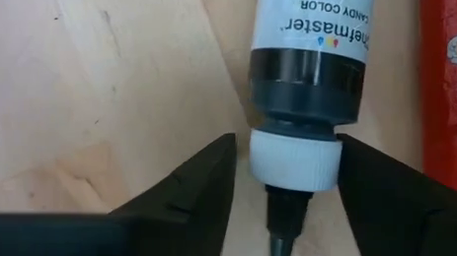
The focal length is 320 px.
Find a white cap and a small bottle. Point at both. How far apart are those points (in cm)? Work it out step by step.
White cap: pixel (295, 163), depth ≈ 8.7 cm
Small bottle: pixel (315, 6), depth ≈ 8.5 cm
Gap across the image ≈ 4.3 cm
Depth gap = 8.7 − 8.5 = 0.2 cm
Distance = √(gap across the image² + depth gap²) = √(4.3² + 0.2²) = 4.3 cm
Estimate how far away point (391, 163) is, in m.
0.081
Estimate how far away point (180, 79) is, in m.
0.106
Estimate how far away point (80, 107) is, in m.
0.098
